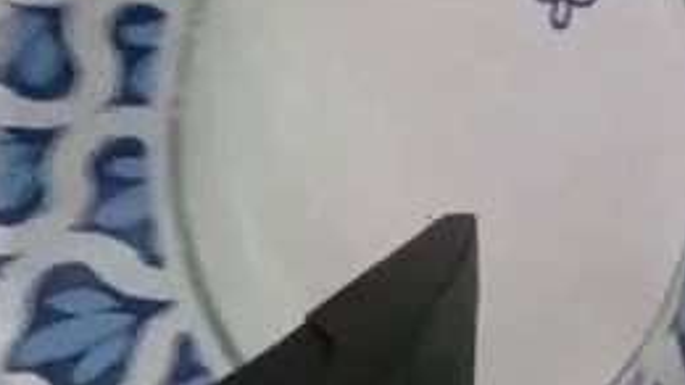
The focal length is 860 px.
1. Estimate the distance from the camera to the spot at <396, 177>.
Approx. 16.0 centimeters
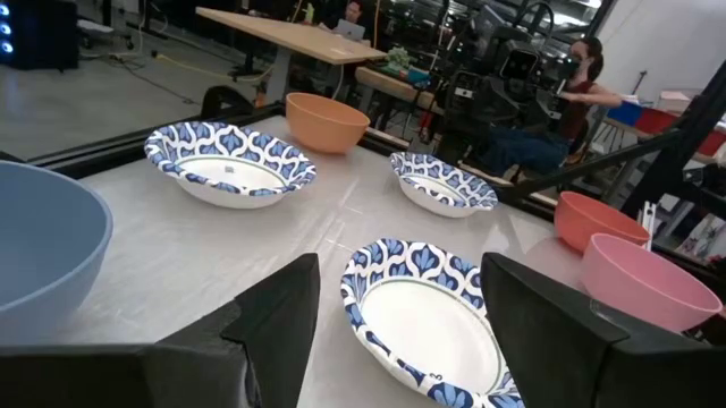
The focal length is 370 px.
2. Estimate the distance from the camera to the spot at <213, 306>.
Approx. 28.5 centimeters
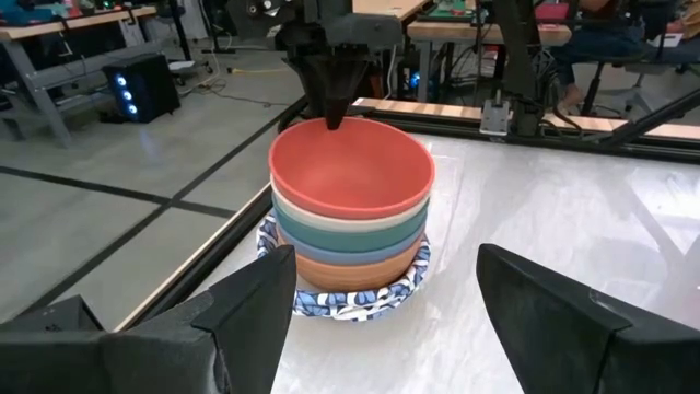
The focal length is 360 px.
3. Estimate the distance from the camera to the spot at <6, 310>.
Approx. 139.1 centimeters
